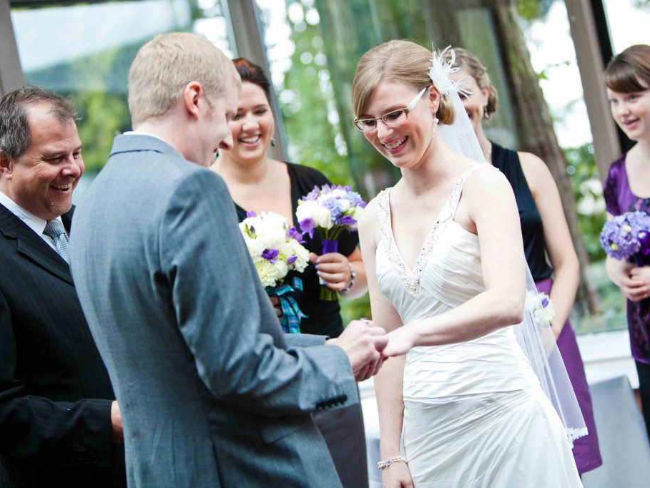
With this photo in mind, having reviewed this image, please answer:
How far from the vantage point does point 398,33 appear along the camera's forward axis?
5118mm

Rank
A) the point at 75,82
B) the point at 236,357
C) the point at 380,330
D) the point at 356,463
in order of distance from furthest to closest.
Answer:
the point at 75,82
the point at 356,463
the point at 380,330
the point at 236,357

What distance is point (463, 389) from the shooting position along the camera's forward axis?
2.21m

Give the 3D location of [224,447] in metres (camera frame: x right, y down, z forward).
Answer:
(-0.21, 0.43, 1.64)

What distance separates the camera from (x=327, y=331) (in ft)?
10.5

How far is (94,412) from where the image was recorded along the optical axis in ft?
6.81

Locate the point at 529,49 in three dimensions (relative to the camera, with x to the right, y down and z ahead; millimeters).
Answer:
(1304, -1238, 4972)

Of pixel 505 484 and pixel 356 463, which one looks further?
pixel 356 463

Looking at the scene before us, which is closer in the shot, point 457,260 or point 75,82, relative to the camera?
point 457,260

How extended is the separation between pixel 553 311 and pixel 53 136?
1946 millimetres

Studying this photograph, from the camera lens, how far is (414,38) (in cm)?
509

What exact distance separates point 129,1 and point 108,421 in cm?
330

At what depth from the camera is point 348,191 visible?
3.09 meters

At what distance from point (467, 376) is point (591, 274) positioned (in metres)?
3.16

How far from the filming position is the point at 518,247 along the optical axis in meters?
2.03

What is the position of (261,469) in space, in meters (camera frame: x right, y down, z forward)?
(-0.13, 0.48, 1.65)

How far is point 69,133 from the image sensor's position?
93.2 inches

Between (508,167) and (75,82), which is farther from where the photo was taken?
(75,82)

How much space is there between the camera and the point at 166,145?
1.68 meters

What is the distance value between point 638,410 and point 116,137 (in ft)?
9.99

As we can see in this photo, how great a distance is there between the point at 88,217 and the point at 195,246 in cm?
29

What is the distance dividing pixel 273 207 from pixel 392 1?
7.82 ft

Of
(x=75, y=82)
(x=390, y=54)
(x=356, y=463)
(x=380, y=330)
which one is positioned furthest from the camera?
(x=75, y=82)
